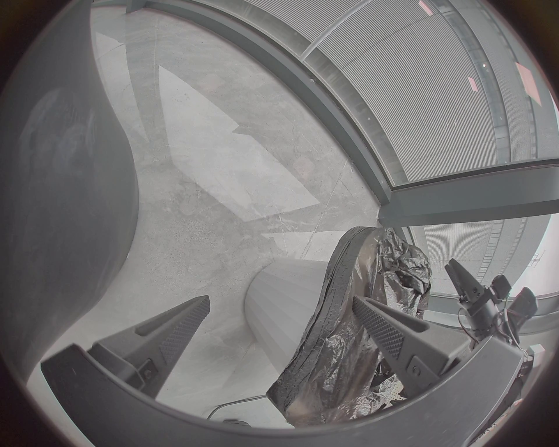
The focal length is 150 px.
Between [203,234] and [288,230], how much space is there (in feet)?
0.558

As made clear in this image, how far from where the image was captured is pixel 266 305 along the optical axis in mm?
210

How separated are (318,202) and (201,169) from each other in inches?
10.96

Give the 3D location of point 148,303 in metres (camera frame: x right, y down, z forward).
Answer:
(-0.213, 0.129, 0.179)

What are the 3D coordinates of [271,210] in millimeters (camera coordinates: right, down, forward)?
(-15, -27, 306)

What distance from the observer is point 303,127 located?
0.364 m

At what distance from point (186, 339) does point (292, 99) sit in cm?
50.9

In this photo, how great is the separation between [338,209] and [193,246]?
1.227 feet

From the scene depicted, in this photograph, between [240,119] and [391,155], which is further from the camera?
[391,155]

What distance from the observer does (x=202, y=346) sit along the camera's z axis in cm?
21.5

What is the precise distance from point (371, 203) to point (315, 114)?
0.380 metres

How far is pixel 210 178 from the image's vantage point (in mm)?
244

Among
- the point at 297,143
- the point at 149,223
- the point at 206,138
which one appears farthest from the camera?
the point at 297,143

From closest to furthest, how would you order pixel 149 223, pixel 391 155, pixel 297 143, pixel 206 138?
pixel 149 223 → pixel 206 138 → pixel 297 143 → pixel 391 155

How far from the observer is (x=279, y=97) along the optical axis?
1.063ft

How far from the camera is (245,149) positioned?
10.91 inches

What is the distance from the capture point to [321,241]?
37.5 centimetres

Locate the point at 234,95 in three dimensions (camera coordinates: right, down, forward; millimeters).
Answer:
(-99, -284, 261)

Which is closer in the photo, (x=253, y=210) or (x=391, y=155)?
(x=253, y=210)

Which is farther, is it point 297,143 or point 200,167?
point 297,143

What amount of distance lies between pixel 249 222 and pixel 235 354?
0.915ft

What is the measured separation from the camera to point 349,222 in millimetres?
442

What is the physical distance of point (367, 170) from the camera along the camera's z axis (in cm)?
48.2
